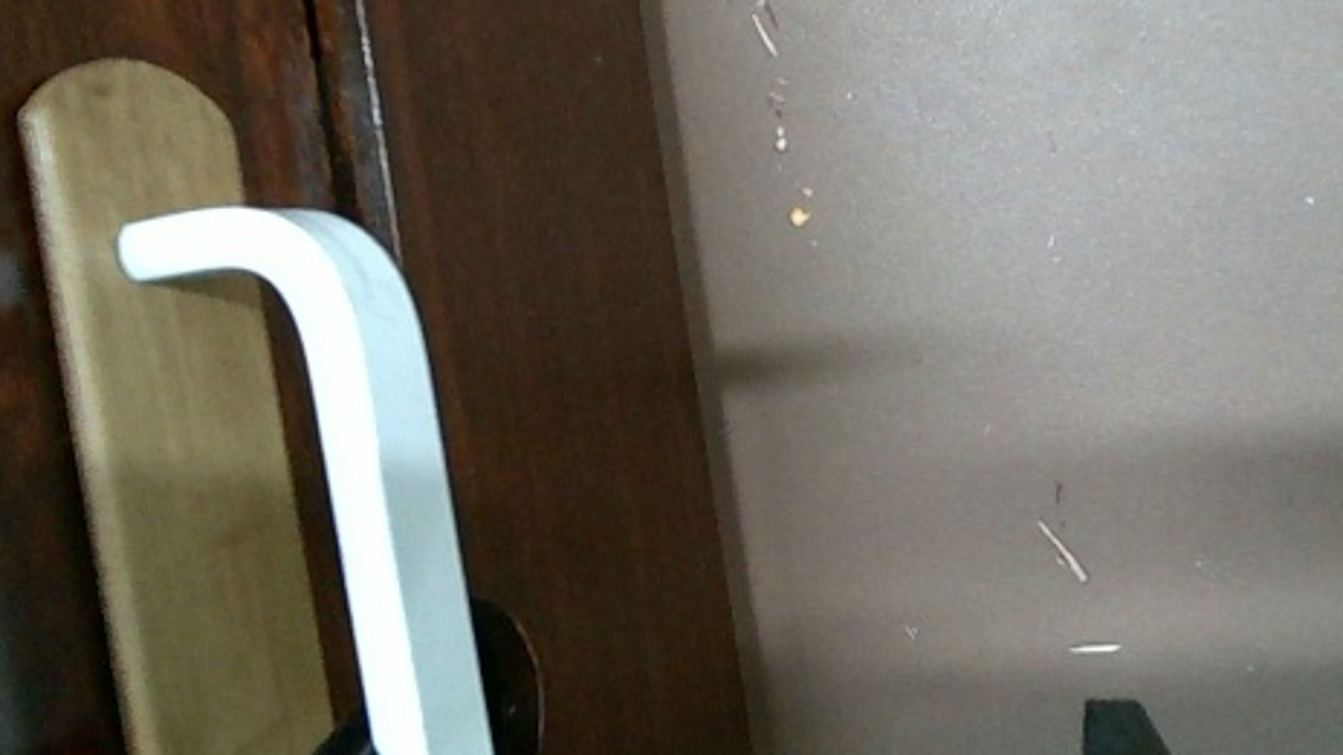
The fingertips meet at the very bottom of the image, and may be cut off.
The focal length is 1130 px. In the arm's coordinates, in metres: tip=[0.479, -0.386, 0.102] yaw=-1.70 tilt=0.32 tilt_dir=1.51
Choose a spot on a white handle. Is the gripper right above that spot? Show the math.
White handle: at (395, 579)
Spot straight below the gripper: (927, 515)
Offset right in the picture ~ -0.028 m
Offset up in the picture ~ 0.034 m, ignoring height (the point only appears below the landing spot because of the viewpoint)
Picture right, in the arm's axes = (cos(yaw), sin(yaw)) = (cos(-1.70), sin(-1.70)) = (-0.129, -0.992)
Picture up, in the arm's axes = (-sin(yaw), cos(yaw)) = (0.992, -0.129)
Move = offset right * picture right + offset up * picture up = -0.028 * (-0.129, -0.992) + 0.034 * (0.992, -0.129) = (0.037, 0.023) m
Goal = tip + move = (0.479, -0.386) + (0.037, 0.023) = (0.516, -0.363) m
Distance to move = sqrt(0.037**2 + 0.023**2) = 0.044 m
Lined up (within 0.02 m)? 0.044 >= 0.02, so no
